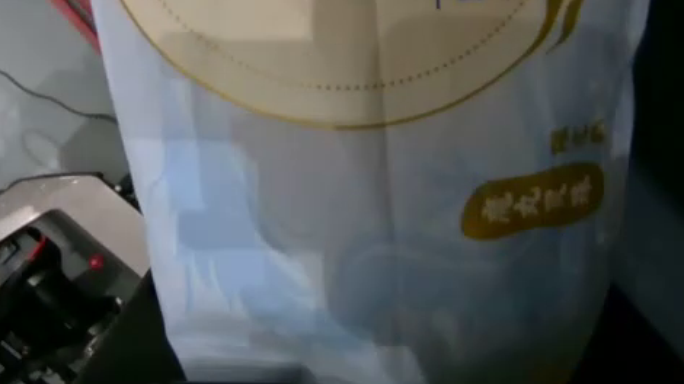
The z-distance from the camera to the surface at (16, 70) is 1.09 metres.
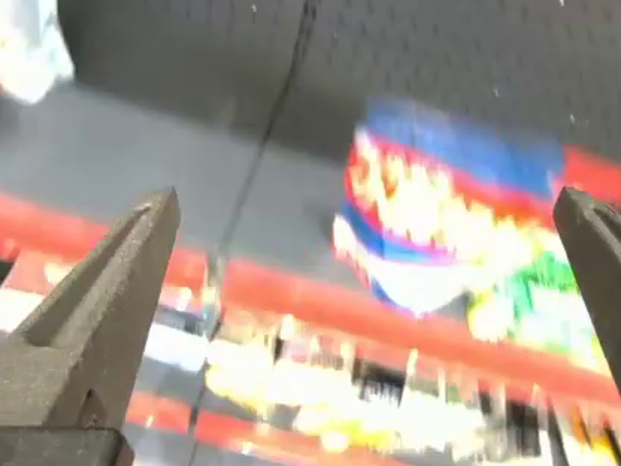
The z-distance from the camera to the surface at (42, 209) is 0.38 metres.
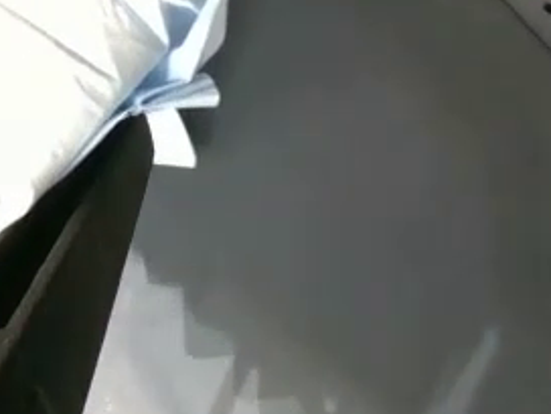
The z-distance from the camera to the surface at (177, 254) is 0.21 metres.
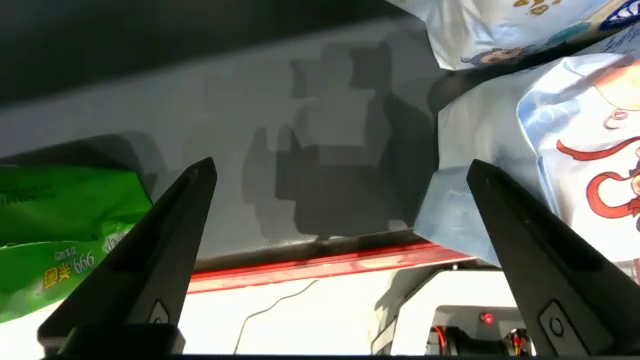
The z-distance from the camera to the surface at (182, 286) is 0.10 metres.
